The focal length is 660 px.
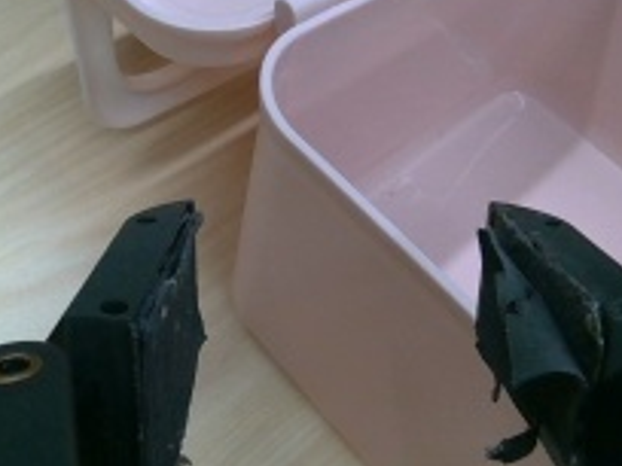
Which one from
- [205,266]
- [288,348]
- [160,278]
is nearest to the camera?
[160,278]

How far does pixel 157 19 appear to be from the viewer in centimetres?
18.2

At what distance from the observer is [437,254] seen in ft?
0.96

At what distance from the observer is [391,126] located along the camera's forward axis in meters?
0.28

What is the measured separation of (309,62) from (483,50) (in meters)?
0.13

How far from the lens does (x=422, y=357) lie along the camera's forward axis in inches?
6.49

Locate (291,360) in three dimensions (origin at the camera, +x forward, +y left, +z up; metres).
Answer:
(0.235, 0.007, -0.045)

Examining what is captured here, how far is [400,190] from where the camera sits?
1.004ft

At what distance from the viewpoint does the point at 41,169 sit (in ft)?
0.91

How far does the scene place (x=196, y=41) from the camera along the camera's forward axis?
185mm

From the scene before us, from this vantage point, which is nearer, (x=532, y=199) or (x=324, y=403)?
(x=324, y=403)

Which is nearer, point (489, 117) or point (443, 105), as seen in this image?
point (443, 105)

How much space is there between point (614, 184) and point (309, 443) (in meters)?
0.20

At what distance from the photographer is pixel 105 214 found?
27.3 cm

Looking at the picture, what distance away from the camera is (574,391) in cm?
7.6

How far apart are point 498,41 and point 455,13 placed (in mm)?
64

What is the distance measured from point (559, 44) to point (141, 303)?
297mm

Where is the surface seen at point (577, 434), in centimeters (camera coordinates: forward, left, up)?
(7.6, -3.0, -2.3)

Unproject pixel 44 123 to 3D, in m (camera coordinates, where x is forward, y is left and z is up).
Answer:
(0.289, 0.119, 0.049)

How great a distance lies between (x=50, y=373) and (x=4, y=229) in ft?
0.71

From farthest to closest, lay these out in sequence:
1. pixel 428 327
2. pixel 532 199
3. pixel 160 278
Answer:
pixel 532 199 → pixel 428 327 → pixel 160 278

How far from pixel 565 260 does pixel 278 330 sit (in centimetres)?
15.1
